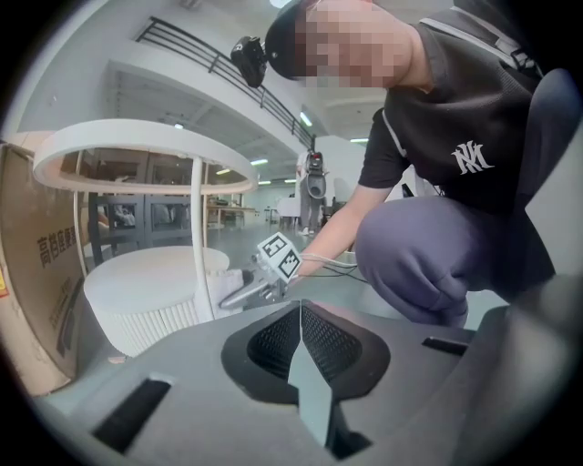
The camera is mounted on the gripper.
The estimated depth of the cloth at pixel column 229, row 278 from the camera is 24 centimetres.
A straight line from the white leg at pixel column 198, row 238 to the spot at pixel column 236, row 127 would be 384 centimetres long.
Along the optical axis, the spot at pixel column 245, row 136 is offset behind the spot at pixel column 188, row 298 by 291 centimetres.
